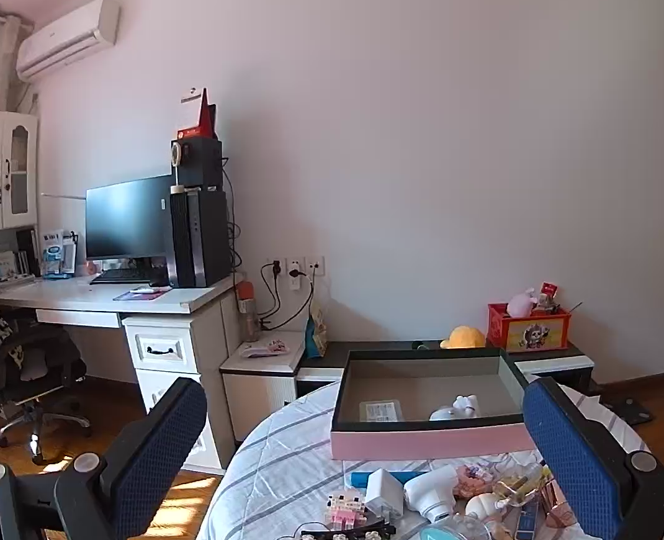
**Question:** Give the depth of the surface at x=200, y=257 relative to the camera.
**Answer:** Somewhere near 1.405 metres.

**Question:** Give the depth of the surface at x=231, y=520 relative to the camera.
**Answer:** Somewhere near 0.342 metres.

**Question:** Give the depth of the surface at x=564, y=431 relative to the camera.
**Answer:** Somewhere near 0.076 metres.

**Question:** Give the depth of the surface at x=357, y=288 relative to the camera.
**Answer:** Somewhere near 1.692 metres.

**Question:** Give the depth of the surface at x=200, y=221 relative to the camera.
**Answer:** Somewhere near 1.383 metres.

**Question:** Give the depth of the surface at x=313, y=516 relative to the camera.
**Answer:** Somewhere near 0.347 metres.

